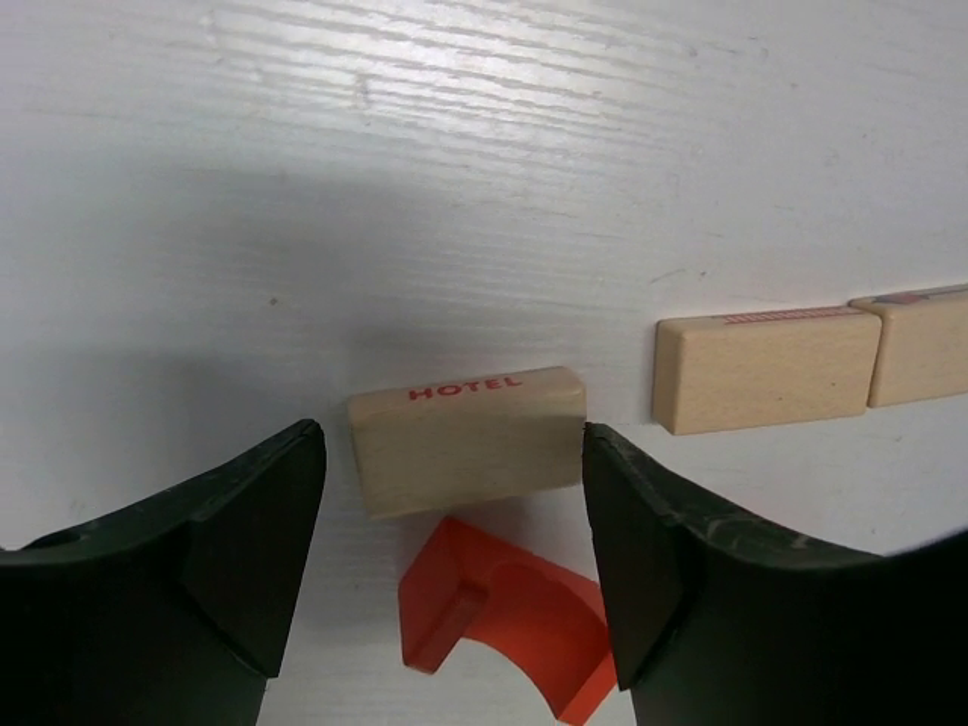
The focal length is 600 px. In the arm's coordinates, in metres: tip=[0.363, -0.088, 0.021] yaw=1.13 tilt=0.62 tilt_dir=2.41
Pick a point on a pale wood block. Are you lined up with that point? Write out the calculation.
Pale wood block: pixel (492, 437)
Where the gripper would land if lowered straight down: (451, 435)
Offset right in the image ≈ 0.010 m
Offset up in the image ≈ 0.000 m
Image right, in the arm's axes = (cos(yaw), sin(yaw)) = (cos(1.13), sin(1.13)) = (0.427, 0.904)
Image up, in the arm's axes = (-sin(yaw), cos(yaw)) = (-0.904, 0.427)
Move = offset right × image right + offset up × image up = 0.010 × (0.427, 0.904) + 0.000 × (-0.904, 0.427) = (0.004, 0.009) m
Target = tip + move = (0.363, -0.088) + (0.004, 0.009) = (0.367, -0.079) m
Distance to move = √(0.004² + 0.009²) = 0.010 m
Lined up (within 0.02 m)? 0.010 < 0.02, so yes
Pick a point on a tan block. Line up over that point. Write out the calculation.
Tan block: pixel (923, 356)
Where the gripper would land if lowered straight down: (451, 435)
Offset right in the image ≈ 0.133 m
Offset up in the image ≈ 0.015 m
Image right, in the arm's axes = (cos(yaw), sin(yaw)) = (cos(1.13), sin(1.13)) = (0.427, 0.904)
Image up, in the arm's axes = (-sin(yaw), cos(yaw)) = (-0.904, 0.427)
Move = offset right × image right + offset up × image up = 0.133 × (0.427, 0.904) + 0.015 × (-0.904, 0.427) = (0.043, 0.127) m
Target = tip + move = (0.363, -0.088) + (0.043, 0.127) = (0.406, 0.039) m
Distance to move = √(0.043² + 0.127²) = 0.134 m
Lined up already (within 0.02 m)? 0.134 ≥ 0.02, so no
